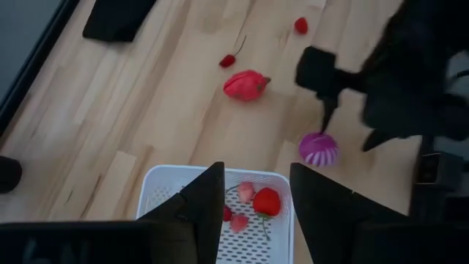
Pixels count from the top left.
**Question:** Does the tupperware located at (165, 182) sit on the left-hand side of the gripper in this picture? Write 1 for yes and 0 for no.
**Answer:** 1

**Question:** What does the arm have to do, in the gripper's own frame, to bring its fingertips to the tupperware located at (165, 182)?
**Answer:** left: 11.8 cm, down: 13.6 cm, forward: 21.5 cm

